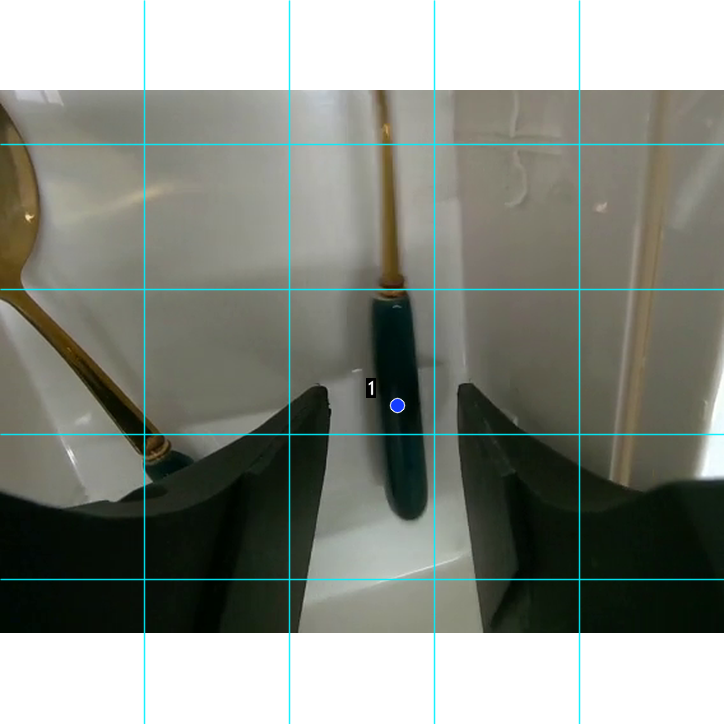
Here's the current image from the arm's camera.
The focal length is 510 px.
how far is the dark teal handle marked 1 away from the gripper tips 0.006 metres
